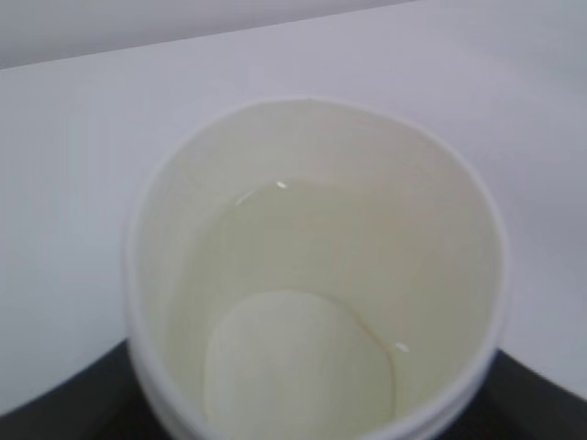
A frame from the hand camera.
From the camera's viewpoint, the farther of point x=49, y=115 and point x=16, y=16 is point x=16, y=16.
From the camera's viewpoint, the farther of point x=405, y=22 and point x=93, y=329 is point x=405, y=22.
From the camera's viewpoint, the farther of point x=77, y=310 and point x=456, y=53 is point x=456, y=53.
Point x=497, y=159 appears at a camera distance of 25.3 cm.
The distance of point x=49, y=115 from point x=456, y=53 is about 29.9 cm.
